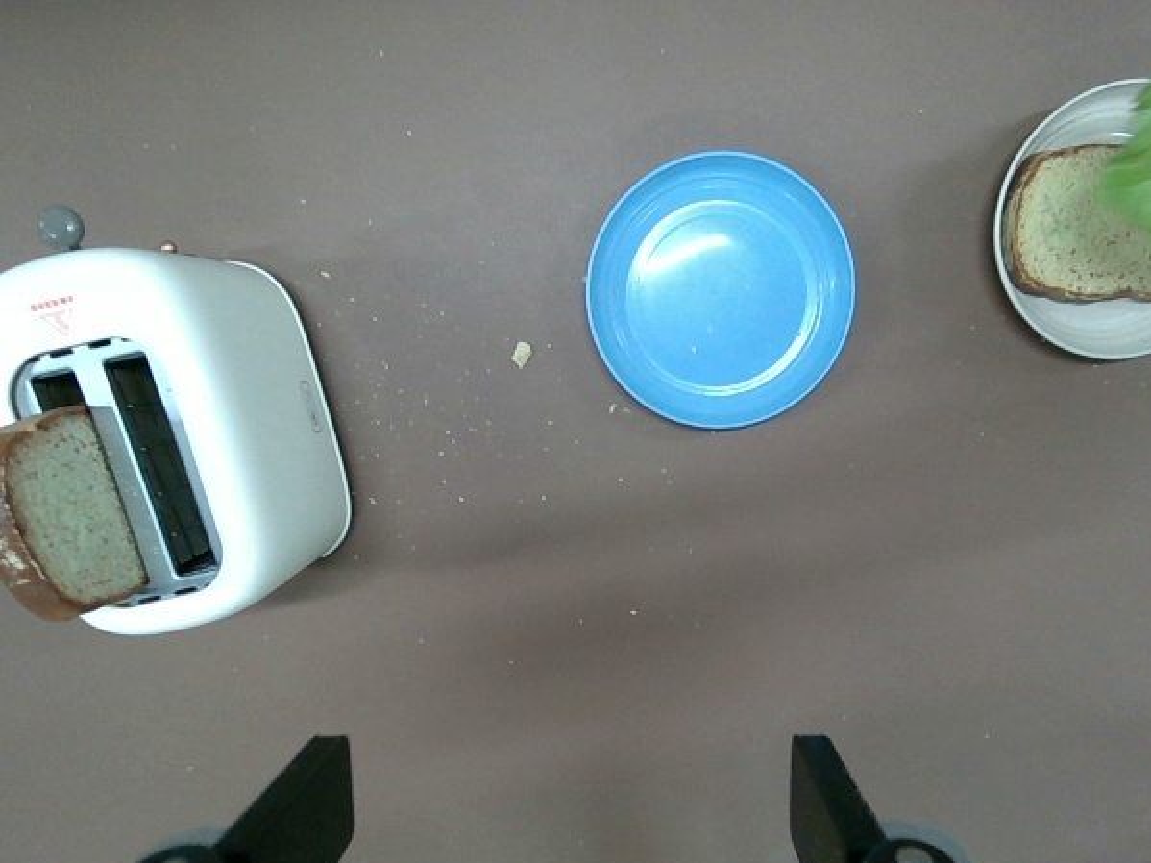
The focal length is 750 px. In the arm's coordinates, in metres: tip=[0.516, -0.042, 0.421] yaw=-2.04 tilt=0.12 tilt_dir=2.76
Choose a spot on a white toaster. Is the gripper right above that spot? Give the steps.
White toaster: pixel (185, 350)
Where the gripper would land: (602, 438)
Error right in the image ~ -0.228 m
Error up in the image ~ 0.080 m
Image right, in the arm's axes = (cos(yaw), sin(yaw)) = (cos(-2.04), sin(-2.04)) = (-0.452, -0.892)
Image up, in the arm's axes = (-sin(yaw), cos(yaw)) = (0.892, -0.452)
Move = error right * image right + error up * image up = -0.228 * (-0.452, -0.892) + 0.080 * (0.892, -0.452) = (0.174, 0.167) m
New position = tip + move = (0.516, -0.042) + (0.174, 0.167) = (0.690, 0.125) m
Length of the move = sqrt(0.174**2 + 0.167**2) = 0.241 m
Lined up (within 0.02 m)? 0.241 >= 0.02, so no
